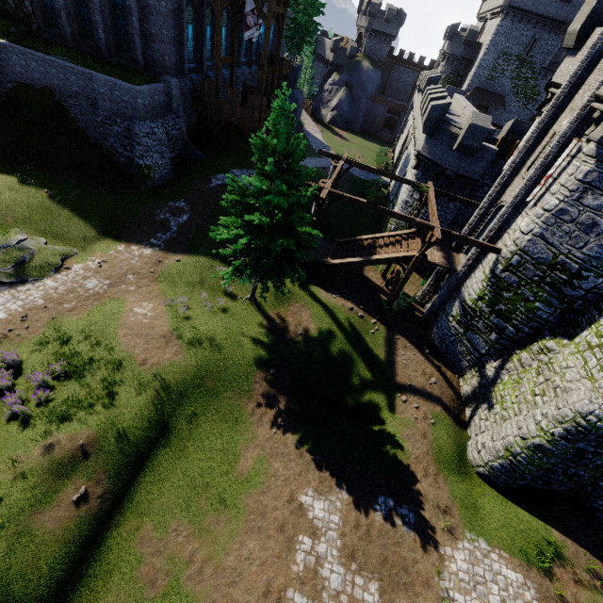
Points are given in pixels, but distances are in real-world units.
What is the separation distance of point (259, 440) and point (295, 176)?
1176 cm

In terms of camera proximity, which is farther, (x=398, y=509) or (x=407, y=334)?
(x=407, y=334)

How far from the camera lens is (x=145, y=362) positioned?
46.2 feet

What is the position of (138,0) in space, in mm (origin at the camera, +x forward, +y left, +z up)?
(20797, 11276, 20764)

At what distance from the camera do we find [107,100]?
69.6ft

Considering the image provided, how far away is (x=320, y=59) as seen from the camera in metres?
60.3

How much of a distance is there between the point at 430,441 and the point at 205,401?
11.0 m

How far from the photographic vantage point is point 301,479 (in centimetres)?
1269

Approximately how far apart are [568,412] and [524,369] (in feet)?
10.9

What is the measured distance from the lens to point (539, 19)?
3853cm

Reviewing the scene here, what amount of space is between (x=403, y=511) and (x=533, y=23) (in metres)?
58.1

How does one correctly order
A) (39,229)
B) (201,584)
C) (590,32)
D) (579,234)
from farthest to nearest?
(39,229) → (590,32) → (579,234) → (201,584)

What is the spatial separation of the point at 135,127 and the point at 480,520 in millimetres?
30389

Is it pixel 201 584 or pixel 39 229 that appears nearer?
pixel 201 584

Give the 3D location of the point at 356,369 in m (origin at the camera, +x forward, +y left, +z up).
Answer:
(16.98, -3.10, -3.85)

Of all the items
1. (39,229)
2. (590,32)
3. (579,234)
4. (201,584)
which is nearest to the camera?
(201,584)

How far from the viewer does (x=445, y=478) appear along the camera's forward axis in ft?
44.9

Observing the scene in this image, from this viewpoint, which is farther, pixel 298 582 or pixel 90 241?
pixel 90 241

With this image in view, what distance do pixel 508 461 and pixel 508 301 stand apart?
7.46 metres

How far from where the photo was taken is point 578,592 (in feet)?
37.2

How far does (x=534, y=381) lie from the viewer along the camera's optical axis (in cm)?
1395

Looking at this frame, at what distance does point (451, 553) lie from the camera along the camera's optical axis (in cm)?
1154

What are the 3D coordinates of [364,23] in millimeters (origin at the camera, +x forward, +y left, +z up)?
(52406, -10891, 48394)
